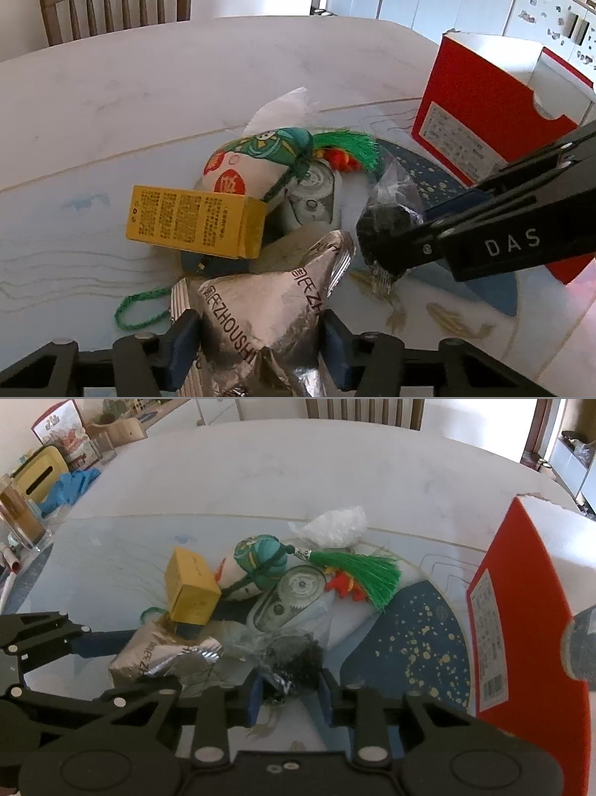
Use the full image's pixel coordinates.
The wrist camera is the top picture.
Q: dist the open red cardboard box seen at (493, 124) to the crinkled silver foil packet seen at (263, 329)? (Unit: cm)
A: ~25.2 centimetres.
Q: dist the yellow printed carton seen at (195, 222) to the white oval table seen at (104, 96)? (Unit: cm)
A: ~23.7 centimetres.
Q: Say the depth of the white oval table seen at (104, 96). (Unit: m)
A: ~0.340 metres.
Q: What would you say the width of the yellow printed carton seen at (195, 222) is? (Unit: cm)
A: ~3.1 centimetres.
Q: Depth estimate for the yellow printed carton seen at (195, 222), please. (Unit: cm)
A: ~18.6 centimetres.
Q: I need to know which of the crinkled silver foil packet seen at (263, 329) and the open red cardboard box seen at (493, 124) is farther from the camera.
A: The open red cardboard box.
